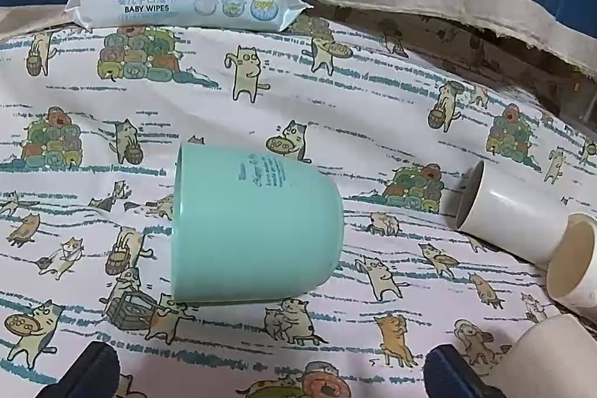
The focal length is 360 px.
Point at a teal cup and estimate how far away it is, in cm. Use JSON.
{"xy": [253, 224], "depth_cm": 17.4}
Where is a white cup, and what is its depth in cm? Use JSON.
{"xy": [507, 213], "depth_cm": 29.9}
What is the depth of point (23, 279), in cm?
20.7
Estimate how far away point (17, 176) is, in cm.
31.5
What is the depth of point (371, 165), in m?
0.36
